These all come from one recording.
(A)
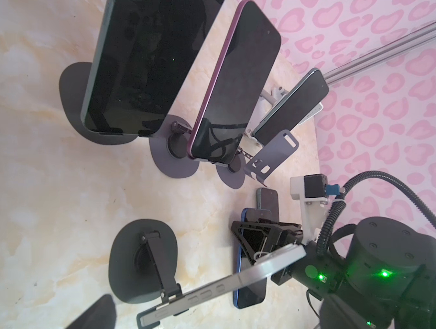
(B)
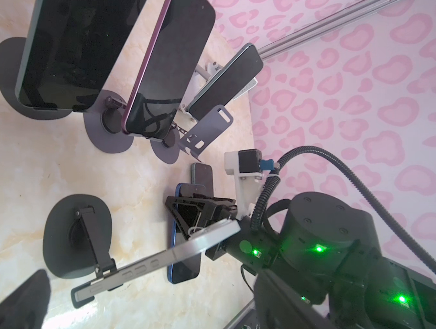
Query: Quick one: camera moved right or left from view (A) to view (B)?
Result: right
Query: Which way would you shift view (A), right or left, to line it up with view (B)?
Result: left
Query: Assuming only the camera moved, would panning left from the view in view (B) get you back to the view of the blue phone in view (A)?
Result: yes
